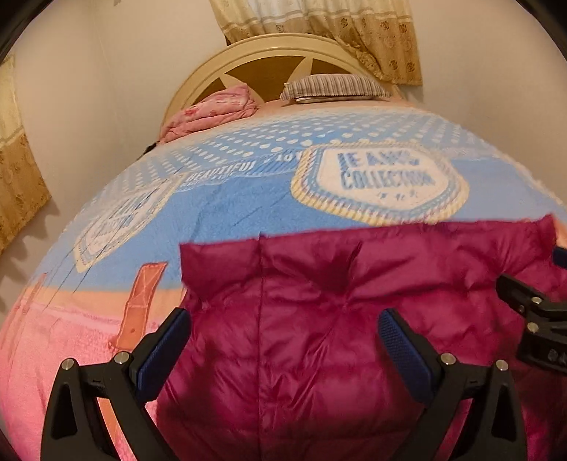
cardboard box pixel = Can't see any cardboard box.
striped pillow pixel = (336, 87)
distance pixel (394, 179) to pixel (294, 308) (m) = 0.298
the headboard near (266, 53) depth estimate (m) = 1.210
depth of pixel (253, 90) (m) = 1.384
